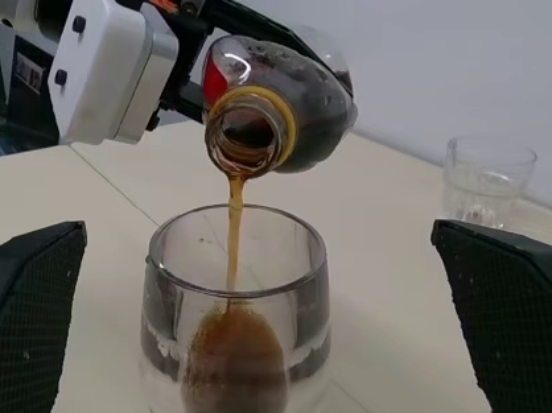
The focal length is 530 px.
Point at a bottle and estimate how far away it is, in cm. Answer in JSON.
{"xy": [280, 111], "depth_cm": 16.2}
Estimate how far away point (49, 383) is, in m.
0.083
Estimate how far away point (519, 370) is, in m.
0.075
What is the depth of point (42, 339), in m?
0.079
